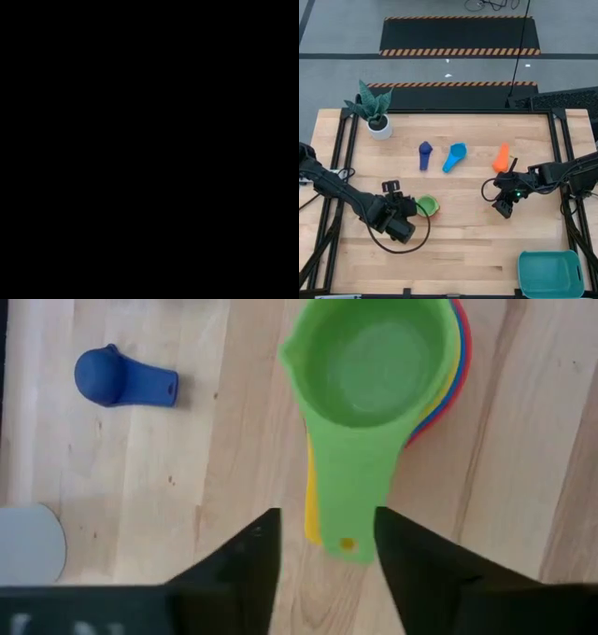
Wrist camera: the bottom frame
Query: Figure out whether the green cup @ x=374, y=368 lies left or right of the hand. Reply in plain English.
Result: Pretty sure it's right.
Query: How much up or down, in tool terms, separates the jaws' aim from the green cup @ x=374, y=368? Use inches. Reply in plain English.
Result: Shift 2.0 in up to line up.
